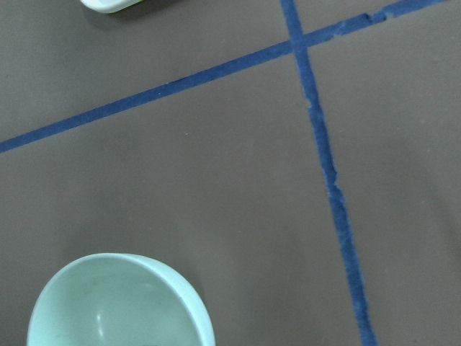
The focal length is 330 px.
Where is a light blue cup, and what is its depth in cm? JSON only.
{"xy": [108, 299], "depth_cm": 25.9}
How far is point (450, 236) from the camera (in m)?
0.209
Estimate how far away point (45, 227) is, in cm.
30.0
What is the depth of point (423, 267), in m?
0.213
